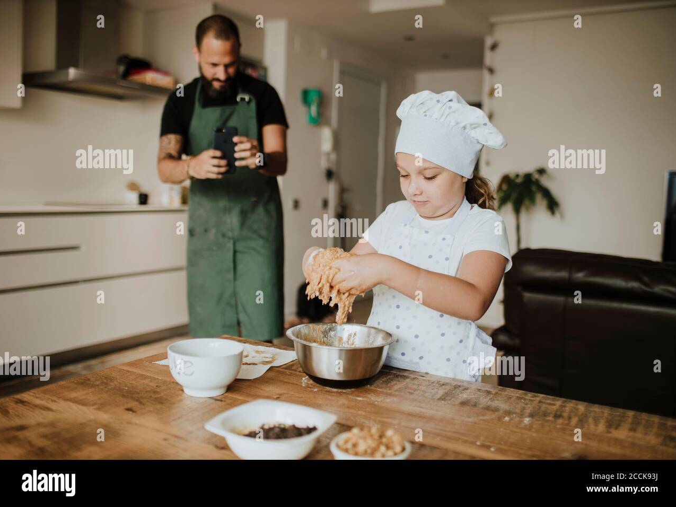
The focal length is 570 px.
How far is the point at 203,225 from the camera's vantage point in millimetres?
2432

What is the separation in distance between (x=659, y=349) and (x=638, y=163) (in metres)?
3.23

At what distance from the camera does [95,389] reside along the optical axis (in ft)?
3.63

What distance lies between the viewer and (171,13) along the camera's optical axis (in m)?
4.70

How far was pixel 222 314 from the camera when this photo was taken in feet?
7.86

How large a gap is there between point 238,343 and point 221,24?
1583mm

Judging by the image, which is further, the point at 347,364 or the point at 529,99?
the point at 529,99

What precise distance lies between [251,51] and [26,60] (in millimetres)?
1738

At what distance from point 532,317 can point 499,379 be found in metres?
0.38

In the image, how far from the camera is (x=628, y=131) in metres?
4.75

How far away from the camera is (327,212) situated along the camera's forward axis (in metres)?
5.86

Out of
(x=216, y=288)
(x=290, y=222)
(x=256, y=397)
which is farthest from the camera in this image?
(x=290, y=222)

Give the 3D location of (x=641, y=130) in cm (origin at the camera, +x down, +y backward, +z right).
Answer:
(-101, -470, 249)

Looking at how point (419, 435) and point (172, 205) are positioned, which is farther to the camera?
point (172, 205)

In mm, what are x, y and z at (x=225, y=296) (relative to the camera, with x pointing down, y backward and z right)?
(180, -2388, -468)

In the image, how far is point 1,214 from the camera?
3.20m

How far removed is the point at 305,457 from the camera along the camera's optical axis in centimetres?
82

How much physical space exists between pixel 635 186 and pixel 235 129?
382 cm

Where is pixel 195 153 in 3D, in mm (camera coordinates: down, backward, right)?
(-436, -2494, -617)

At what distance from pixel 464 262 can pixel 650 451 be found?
57cm

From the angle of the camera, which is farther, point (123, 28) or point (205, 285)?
point (123, 28)

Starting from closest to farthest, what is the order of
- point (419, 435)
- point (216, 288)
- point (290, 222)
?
point (419, 435)
point (216, 288)
point (290, 222)

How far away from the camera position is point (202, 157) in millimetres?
2183
